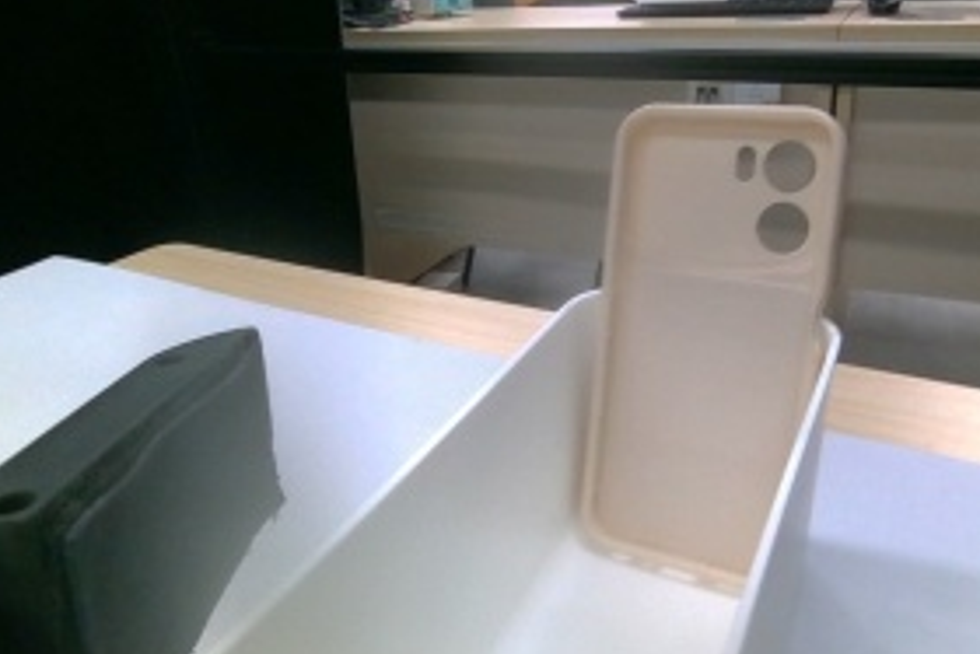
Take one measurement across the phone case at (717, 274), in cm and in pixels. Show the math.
True size: about 17.1 cm
Endpoints: (689, 572), (734, 105)
Apparent size = sqrt((734 - 689)^2 + (572 - 105)^2) = 469 px
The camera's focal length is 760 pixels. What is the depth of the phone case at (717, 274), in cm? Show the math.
Depth = focal length * true size / apparent size = 760 * 17.1 / 469 = 27.7 cm
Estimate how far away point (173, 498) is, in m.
0.071
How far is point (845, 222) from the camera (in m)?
1.423
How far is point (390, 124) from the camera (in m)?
1.786
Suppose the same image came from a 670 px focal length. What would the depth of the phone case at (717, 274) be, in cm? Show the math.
Depth = focal length * true size / apparent size = 670 * 17.1 / 469 = 24.4 cm
